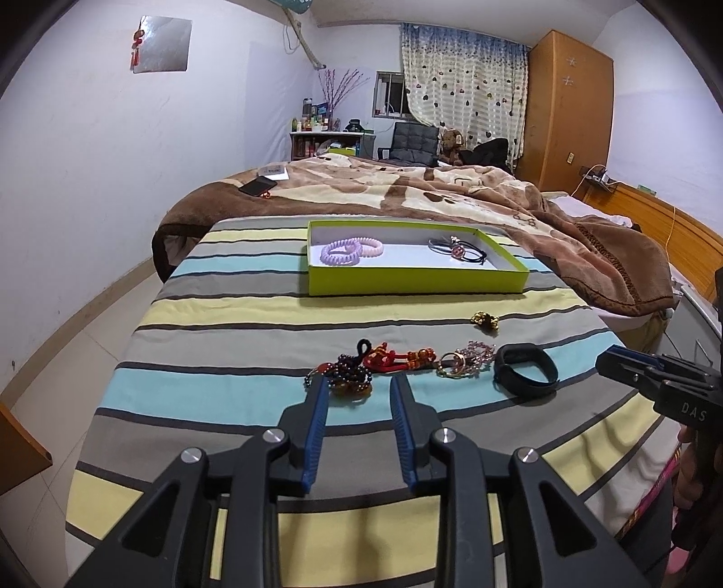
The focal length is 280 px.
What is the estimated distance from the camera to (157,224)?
1236 mm

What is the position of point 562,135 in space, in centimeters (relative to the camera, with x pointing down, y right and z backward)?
(-127.5, 148.7, -129.3)

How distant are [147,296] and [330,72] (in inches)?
108.70

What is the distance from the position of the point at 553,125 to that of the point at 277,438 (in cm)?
232.6

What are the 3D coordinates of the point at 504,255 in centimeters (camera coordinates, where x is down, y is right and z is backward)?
(-8.3, 21.9, -36.8)

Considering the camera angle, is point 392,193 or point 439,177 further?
point 439,177

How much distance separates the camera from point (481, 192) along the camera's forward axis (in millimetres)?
1096

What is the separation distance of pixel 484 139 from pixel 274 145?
200.2 cm

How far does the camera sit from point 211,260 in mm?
340

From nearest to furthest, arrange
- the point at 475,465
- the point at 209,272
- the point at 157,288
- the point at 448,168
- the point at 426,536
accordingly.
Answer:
the point at 475,465 < the point at 426,536 < the point at 209,272 < the point at 157,288 < the point at 448,168

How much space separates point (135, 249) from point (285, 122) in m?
1.811

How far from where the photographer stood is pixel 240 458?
6.4 centimetres

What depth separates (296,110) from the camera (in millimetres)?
2174

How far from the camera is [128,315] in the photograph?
3.285 feet

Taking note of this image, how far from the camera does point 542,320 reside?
28.3 cm

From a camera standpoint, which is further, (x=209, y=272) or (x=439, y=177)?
(x=439, y=177)

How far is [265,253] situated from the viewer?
36.4 centimetres

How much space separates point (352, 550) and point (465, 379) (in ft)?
0.498

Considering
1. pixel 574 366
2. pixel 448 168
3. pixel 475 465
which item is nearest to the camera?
pixel 475 465

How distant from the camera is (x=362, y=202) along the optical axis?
83.1 centimetres

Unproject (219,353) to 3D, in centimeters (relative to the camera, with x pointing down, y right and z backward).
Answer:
(3.5, -11.5, -20.9)

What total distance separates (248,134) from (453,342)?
2241 millimetres

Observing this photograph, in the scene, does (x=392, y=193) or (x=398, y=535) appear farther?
(x=392, y=193)
